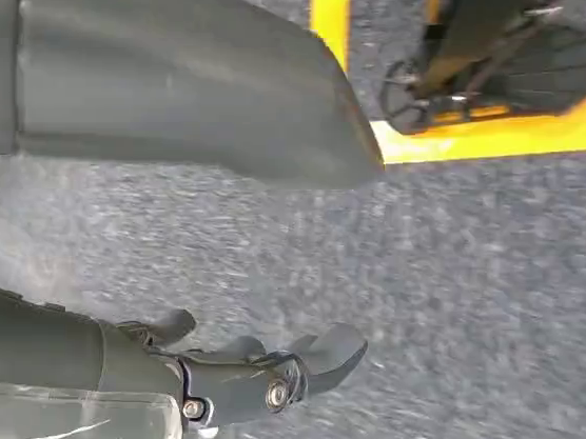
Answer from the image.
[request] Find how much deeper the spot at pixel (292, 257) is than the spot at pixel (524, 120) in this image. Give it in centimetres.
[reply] 16.1cm more distance.
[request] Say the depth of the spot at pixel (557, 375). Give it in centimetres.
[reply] Its depth is about 54.9cm.
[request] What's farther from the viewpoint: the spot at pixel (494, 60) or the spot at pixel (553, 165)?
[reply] Looks like the spot at pixel (553, 165).
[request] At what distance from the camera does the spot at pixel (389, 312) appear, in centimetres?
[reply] Somewhere near 65.2cm.
